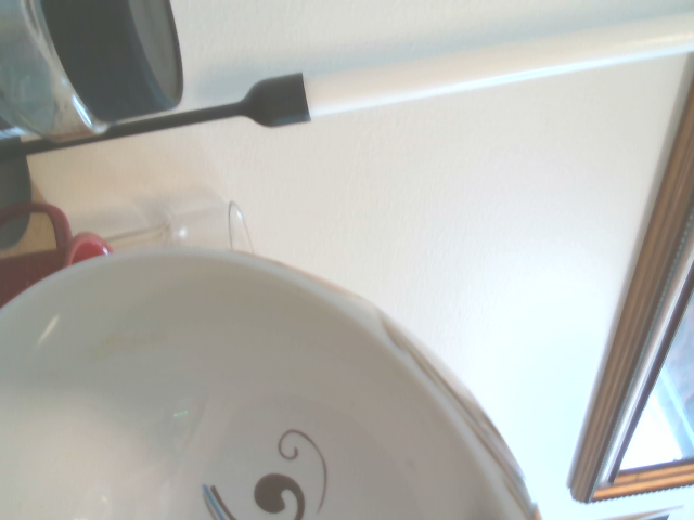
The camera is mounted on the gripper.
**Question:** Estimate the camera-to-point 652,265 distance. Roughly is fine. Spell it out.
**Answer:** Sixty-eight centimetres

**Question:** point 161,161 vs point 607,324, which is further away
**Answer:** Point 607,324

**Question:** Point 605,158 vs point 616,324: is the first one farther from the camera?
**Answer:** No

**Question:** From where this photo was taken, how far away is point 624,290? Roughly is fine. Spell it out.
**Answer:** Seventy-one centimetres

